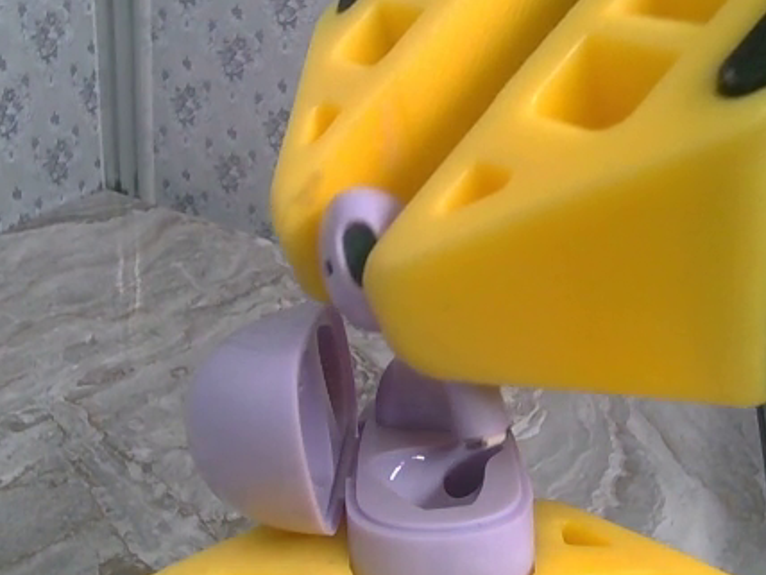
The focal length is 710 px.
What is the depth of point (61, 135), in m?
0.74
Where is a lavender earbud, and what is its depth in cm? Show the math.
Position in the image: (330, 230)
Edge pixels: (343, 315), (366, 188)
Apparent span = sqrt((366 - 343)^2 + (315 - 188)^2) = 129 px
Actual span ≈ 1.3 cm
Distance from the camera = focal length * actual span / apparent span = 710 * 1.3 / 129 = 7.2 cm
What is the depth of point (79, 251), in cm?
65.5
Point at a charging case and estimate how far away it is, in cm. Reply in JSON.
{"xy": [441, 557], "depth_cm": 6.9}
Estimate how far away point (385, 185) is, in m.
0.08
